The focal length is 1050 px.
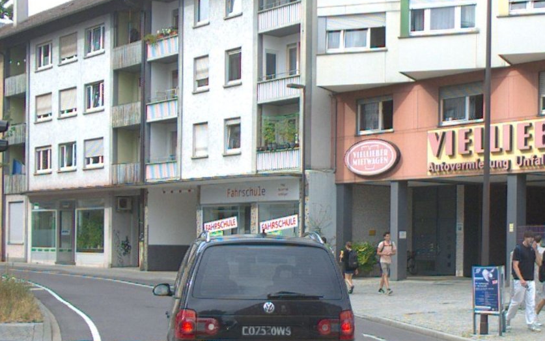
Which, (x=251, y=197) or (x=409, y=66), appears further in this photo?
(x=251, y=197)

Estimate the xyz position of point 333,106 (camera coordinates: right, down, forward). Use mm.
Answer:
(2400, -2412, 41802)

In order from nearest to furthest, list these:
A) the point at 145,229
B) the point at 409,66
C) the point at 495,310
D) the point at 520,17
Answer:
the point at 495,310
the point at 520,17
the point at 409,66
the point at 145,229

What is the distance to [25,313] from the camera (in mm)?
20539

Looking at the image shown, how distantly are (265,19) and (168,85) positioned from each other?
9.58 meters

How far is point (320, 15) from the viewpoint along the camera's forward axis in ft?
130

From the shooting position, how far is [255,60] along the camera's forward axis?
43.9 meters

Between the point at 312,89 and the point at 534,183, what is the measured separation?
9255 millimetres

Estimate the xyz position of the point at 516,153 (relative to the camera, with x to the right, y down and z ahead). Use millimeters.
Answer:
(7965, -534, 34197)

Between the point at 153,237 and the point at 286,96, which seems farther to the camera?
the point at 153,237

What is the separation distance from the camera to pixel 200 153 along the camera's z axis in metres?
47.2

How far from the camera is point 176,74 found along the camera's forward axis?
5122cm

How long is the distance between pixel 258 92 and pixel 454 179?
31.3 ft

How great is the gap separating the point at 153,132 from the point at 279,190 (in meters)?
11.1

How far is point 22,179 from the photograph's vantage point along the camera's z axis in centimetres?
6216

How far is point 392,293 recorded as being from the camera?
3282cm

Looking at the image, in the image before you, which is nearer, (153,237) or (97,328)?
(97,328)

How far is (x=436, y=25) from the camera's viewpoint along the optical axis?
35.7 meters

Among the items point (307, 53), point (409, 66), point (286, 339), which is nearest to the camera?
point (286, 339)

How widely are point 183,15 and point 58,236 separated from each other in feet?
52.5

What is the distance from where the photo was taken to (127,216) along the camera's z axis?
53.8 metres

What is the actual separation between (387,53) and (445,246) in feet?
26.9

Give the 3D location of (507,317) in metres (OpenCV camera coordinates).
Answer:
(4.64, 2.76, 20.47)
